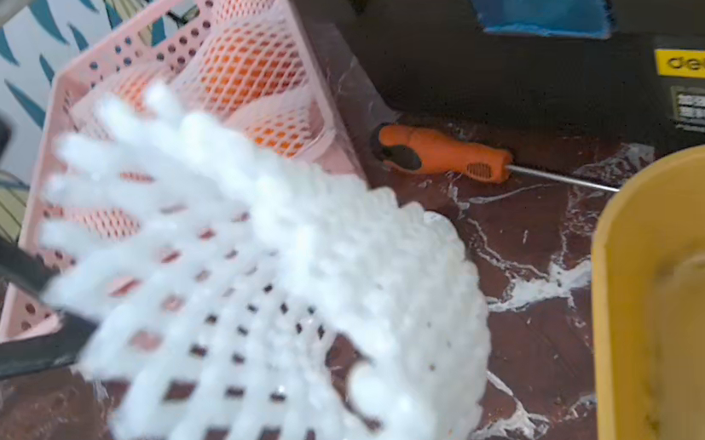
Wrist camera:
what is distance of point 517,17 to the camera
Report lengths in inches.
around 10.4 in

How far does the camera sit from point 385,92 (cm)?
around 41.8 cm

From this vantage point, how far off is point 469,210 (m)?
around 0.363 m

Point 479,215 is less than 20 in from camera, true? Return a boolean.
true

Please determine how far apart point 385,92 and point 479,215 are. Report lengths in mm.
around 119 mm

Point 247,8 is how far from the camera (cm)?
around 53.5 cm

